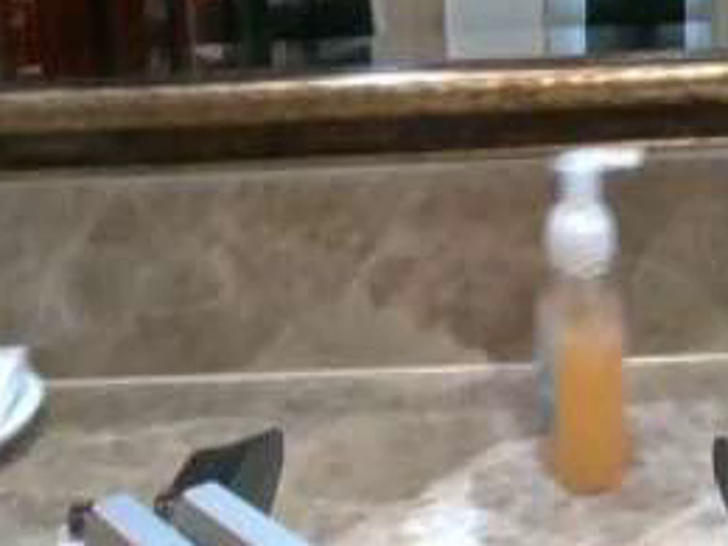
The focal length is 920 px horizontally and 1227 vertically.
> So how far away from us is the point at (x=446, y=312) in this picture?
Approximately 0.661 m
> What's the camera depth reading for the orange soap dispenser? Don't guess: give "skip" if it isn't shown.
Approximately 0.534 m
